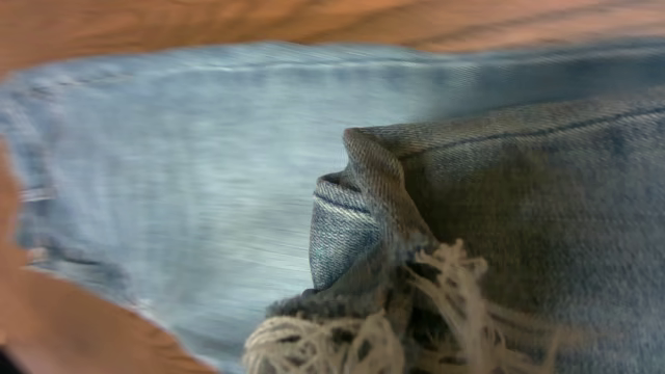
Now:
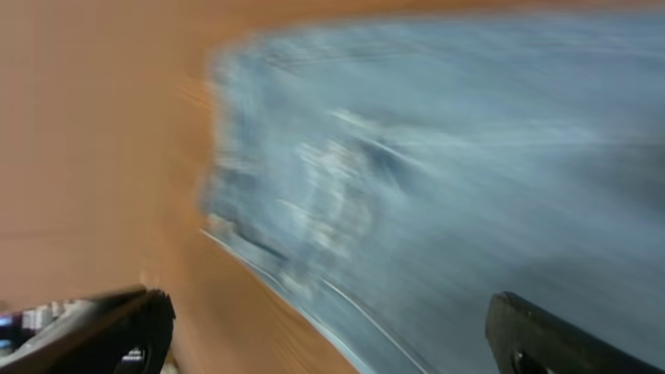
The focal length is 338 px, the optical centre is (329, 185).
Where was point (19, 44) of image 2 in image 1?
out of view
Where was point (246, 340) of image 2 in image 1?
[97, 345]
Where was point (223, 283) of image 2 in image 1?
[65, 304]
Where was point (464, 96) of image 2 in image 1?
[175, 101]
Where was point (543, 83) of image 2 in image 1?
[210, 87]
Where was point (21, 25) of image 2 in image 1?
out of view
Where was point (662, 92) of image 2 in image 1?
[256, 87]
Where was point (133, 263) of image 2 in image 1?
out of view
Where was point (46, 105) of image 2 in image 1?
out of view
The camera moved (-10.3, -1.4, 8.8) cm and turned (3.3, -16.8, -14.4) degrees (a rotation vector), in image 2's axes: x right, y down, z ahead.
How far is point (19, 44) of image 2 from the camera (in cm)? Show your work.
In image 1: out of view, so can't triangulate
Depth by eye ≈ 48.7 cm
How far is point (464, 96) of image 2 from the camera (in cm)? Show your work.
In image 1: (175, 101)
Lens distortion: small
Without the rotation = (175, 101) rotated by (-3.3, 16.8, 14.4) degrees = (304, 106)
Parallax in x = 304 - 464 = -160 px
Pixels from centre = 304 - 329 = -25 px
Depth = (focal length · move right - pixels from centre · move ahead) / parallax = (338 · (-10.3) - (-25) · 8.8) / (-160) = (-3481.4 - (-220)) / (-160) = -3261.4 / (-160) = 20.4 cm
